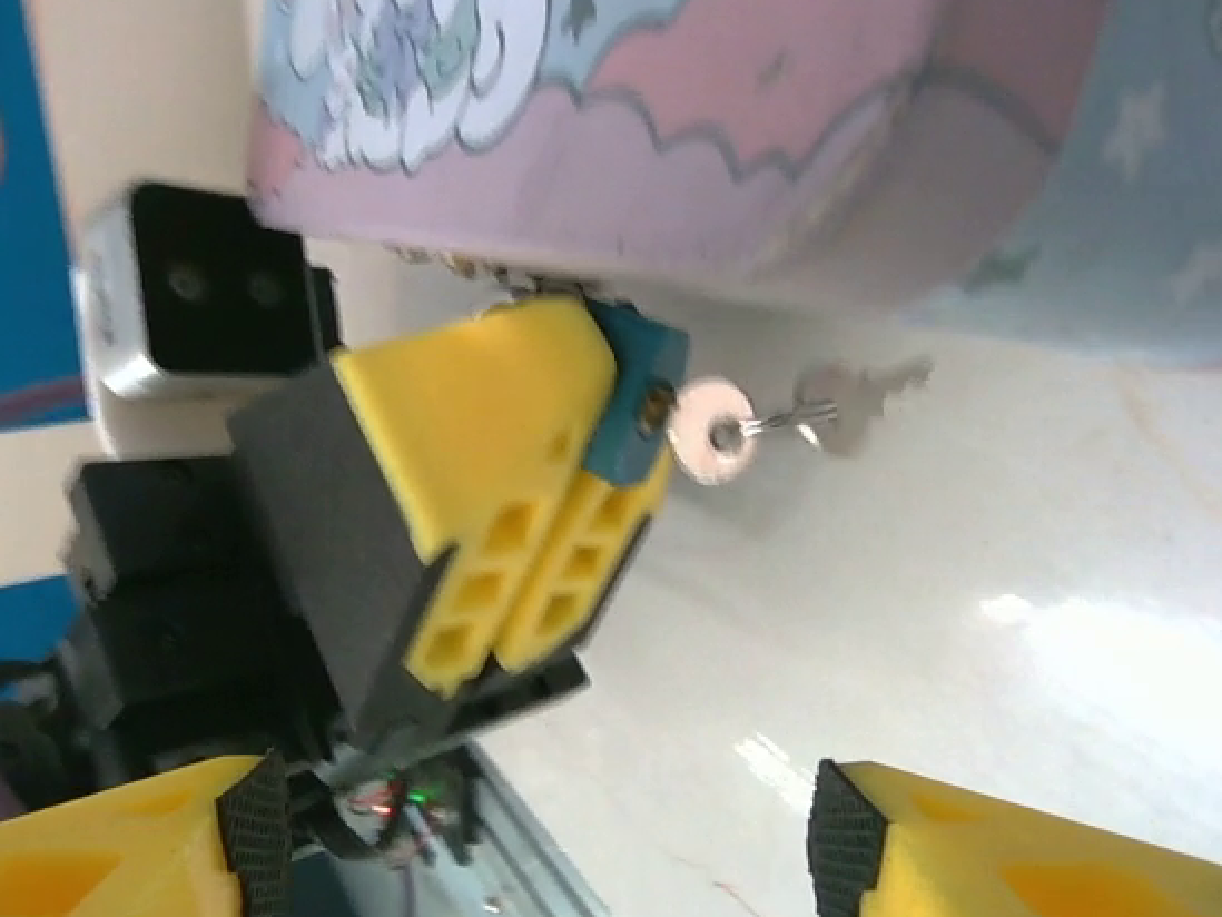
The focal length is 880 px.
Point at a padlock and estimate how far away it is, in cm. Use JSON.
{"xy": [637, 377], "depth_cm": 12.6}
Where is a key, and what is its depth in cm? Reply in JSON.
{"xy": [722, 432], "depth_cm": 12.7}
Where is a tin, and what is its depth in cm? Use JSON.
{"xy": [722, 87], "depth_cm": 6.8}
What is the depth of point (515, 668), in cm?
16.4
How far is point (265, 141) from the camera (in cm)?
17.4
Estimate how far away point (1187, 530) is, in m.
0.130
